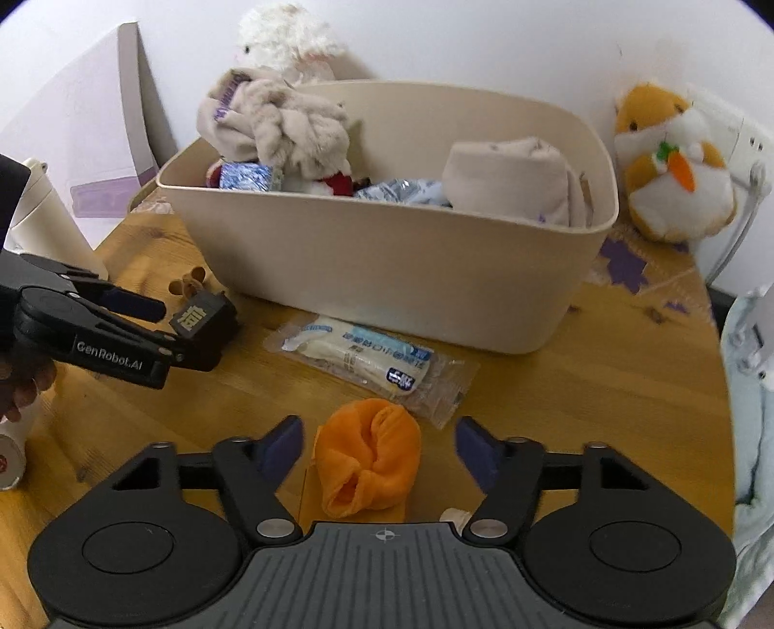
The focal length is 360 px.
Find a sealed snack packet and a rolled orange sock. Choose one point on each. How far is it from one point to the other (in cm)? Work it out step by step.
Sealed snack packet: at (367, 361), depth ≈ 21.2 cm
Rolled orange sock: at (367, 459), depth ≈ 14.7 cm
Offset in the image plane ≈ 3.8 cm
Depth offset = 21.2 - 14.7 = 6.5 cm
Total distance = sqrt(offset in the image plane^2 + depth offset^2) = sqrt(3.8^2 + 6.5^2) = 7.5 cm
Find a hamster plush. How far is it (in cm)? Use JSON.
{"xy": [669, 164], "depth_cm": 22.5}
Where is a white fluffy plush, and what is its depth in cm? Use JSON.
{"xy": [286, 41], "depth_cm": 26.7}
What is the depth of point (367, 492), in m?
0.13
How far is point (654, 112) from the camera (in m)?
0.21
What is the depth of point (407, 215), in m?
0.14
